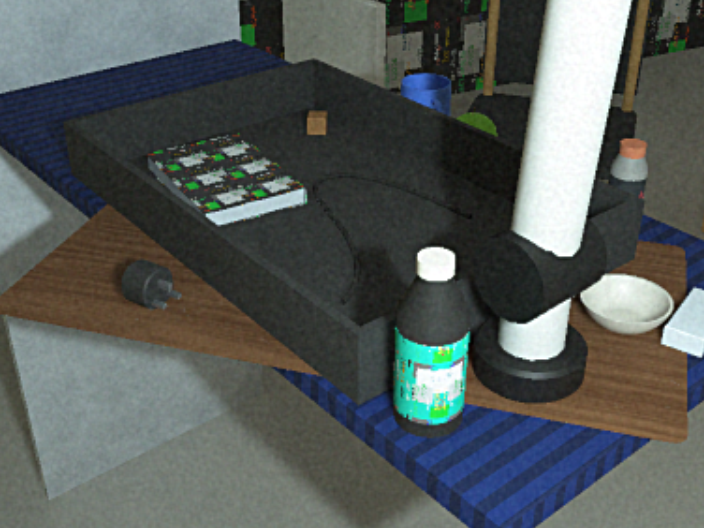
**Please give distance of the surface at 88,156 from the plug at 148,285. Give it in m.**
0.297 meters

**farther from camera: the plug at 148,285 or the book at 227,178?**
the book

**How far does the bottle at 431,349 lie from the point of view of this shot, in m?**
0.726 meters

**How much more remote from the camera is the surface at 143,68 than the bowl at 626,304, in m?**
0.634 meters

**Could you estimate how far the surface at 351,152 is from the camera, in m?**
1.264 meters

